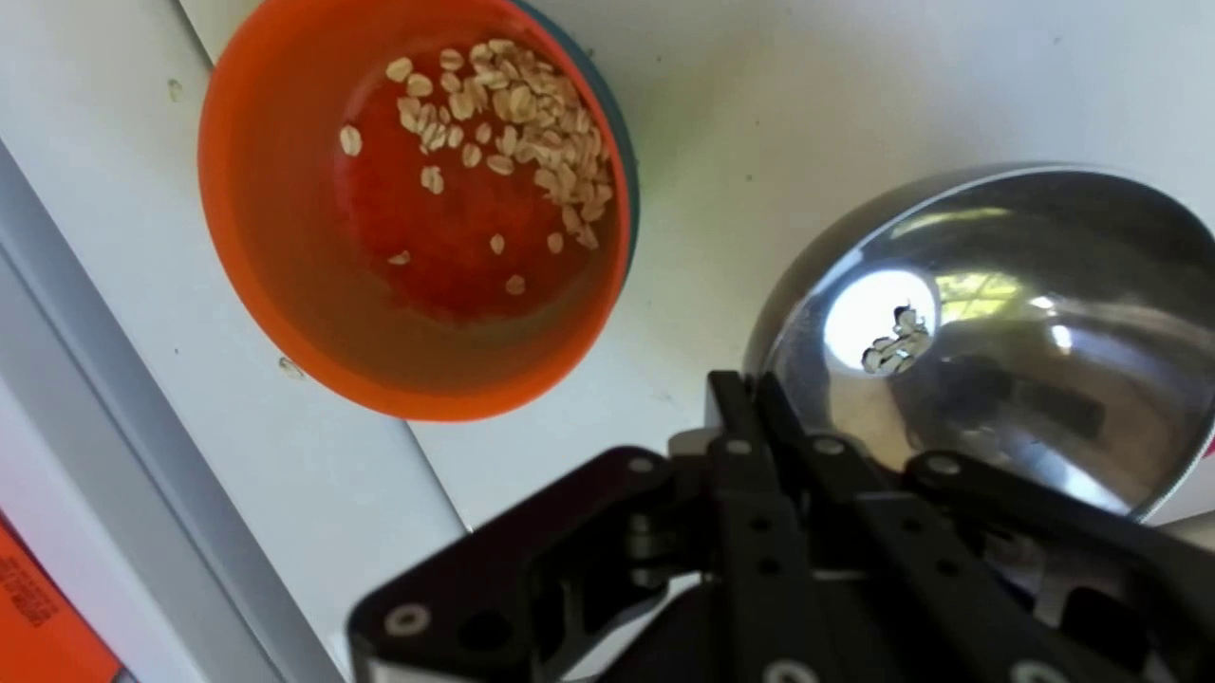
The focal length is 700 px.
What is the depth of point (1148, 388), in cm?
17.2
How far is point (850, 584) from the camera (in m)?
0.10
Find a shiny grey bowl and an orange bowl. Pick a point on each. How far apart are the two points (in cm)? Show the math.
Shiny grey bowl: at (1063, 380), depth ≈ 18.4 cm
Orange bowl: at (286, 312), depth ≈ 20.2 cm
Gap in the image plane ≈ 21.5 cm
Depth gap = 20.2 - 18.4 = 1.8 cm
Straight-line distance = √(gap in the image plane² + depth gap²) = √(21.5² + 1.8²) = 21.6 cm
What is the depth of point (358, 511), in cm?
28.7
